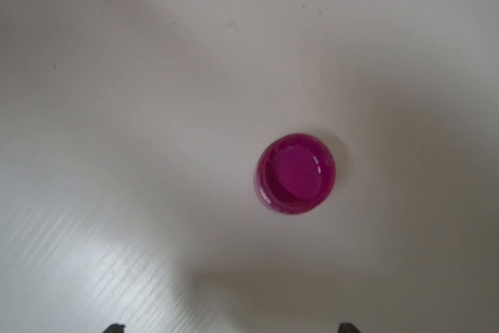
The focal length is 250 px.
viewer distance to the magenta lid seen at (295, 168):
12.4 cm.
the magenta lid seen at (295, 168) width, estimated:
3.8 cm.
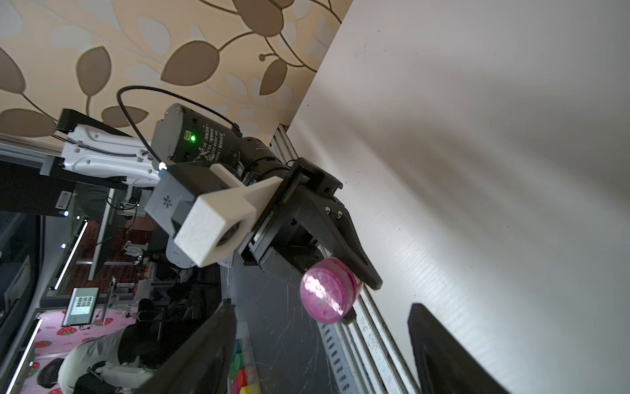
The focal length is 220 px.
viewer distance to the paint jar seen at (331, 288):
13.1 cm.
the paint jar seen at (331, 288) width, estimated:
3.3 cm.
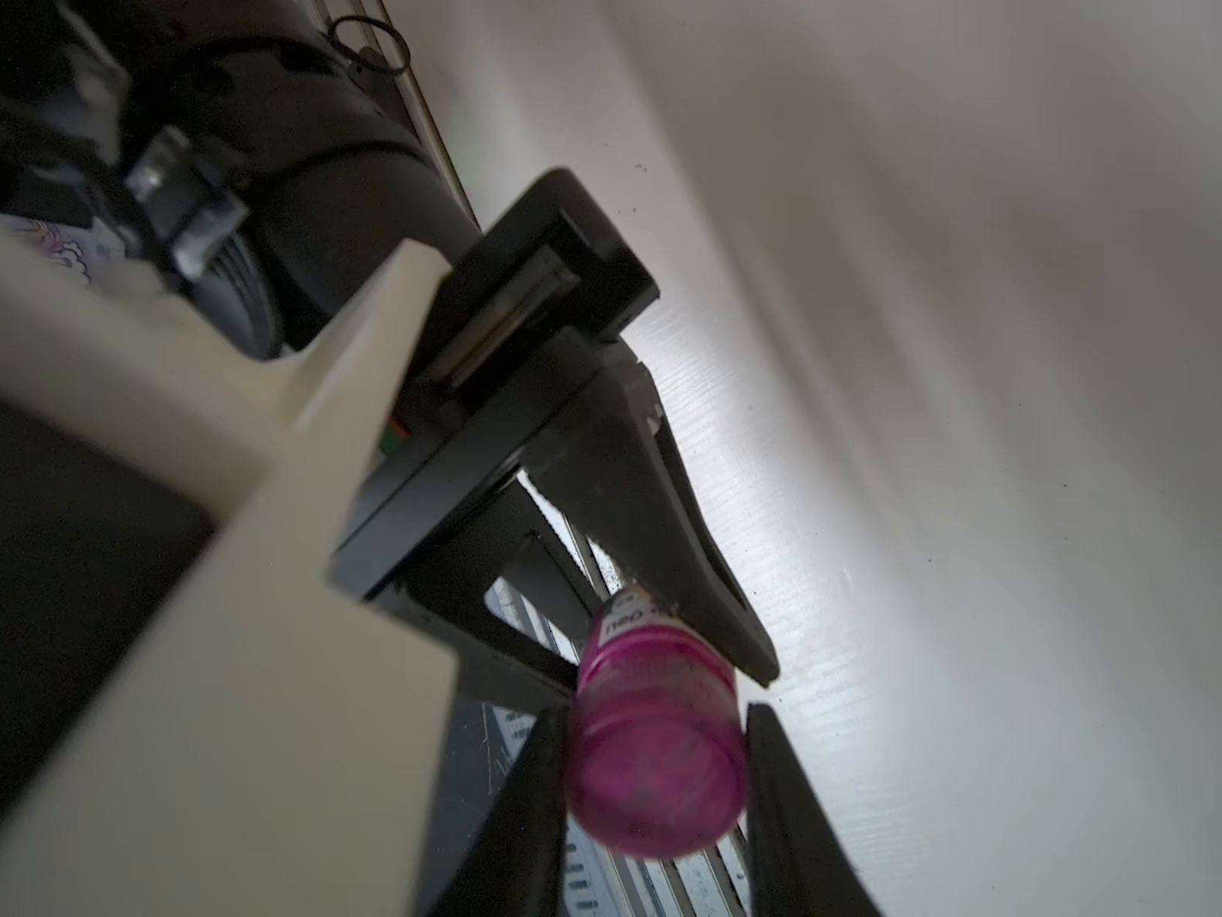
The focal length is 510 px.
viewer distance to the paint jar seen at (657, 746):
8.0 cm.
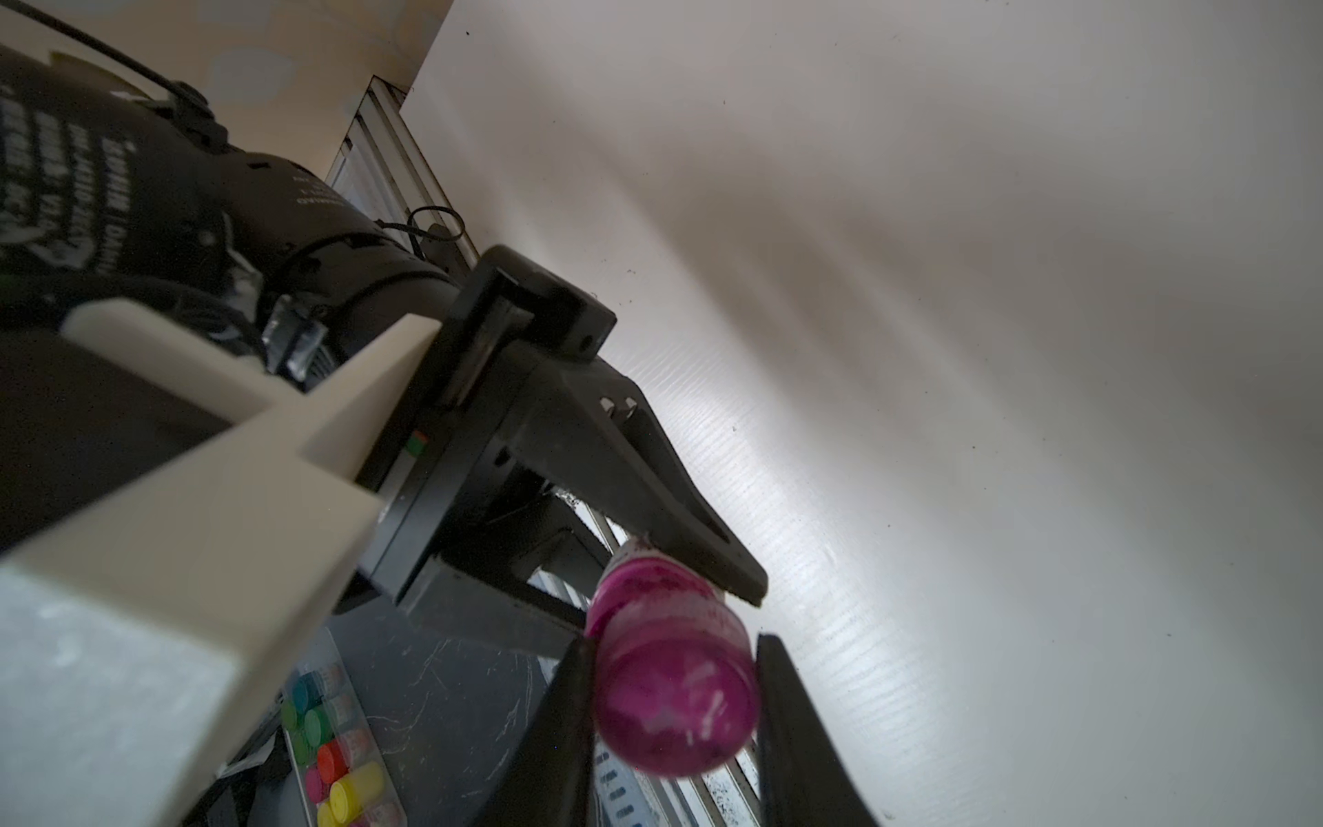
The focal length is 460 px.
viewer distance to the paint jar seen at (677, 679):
8.4 cm.
